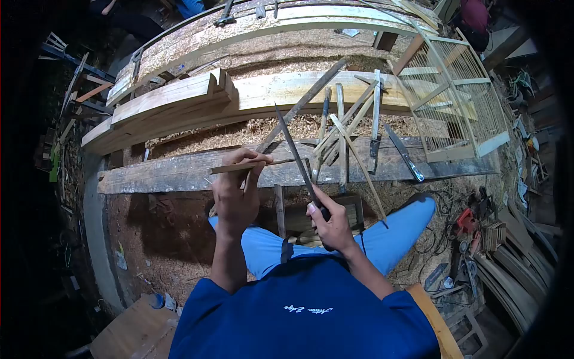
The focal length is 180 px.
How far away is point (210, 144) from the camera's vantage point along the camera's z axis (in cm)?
92.0

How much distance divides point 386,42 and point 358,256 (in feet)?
4.072

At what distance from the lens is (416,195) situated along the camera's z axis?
0.537 m

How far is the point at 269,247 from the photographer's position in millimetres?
552

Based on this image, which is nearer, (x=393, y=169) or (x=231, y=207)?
(x=231, y=207)

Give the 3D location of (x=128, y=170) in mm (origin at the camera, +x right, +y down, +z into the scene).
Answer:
(-724, -51, 600)

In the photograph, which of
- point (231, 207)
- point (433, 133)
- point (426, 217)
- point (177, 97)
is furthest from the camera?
point (433, 133)

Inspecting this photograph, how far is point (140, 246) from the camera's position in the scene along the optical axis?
1.241 metres

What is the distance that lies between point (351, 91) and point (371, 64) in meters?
0.656

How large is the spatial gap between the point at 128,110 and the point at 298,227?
2.654 ft

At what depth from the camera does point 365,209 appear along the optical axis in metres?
0.937

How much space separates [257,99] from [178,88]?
0.800 feet

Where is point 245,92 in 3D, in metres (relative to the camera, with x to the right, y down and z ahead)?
(-0.127, -0.273, 0.501)

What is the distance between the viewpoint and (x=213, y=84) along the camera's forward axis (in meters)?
0.413

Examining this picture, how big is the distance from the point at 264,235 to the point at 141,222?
1.375 metres

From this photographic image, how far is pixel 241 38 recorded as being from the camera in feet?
1.909

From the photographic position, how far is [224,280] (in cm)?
30.8

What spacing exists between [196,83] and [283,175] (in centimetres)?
35.0

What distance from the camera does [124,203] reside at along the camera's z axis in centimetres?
130.0

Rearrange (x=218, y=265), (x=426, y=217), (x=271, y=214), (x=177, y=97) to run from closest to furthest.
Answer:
(x=218, y=265) < (x=177, y=97) < (x=426, y=217) < (x=271, y=214)

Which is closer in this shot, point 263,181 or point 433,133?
point 263,181

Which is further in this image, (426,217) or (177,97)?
(426,217)

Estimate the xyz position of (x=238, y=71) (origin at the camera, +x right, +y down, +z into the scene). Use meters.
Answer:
(-0.246, -0.552, 0.775)
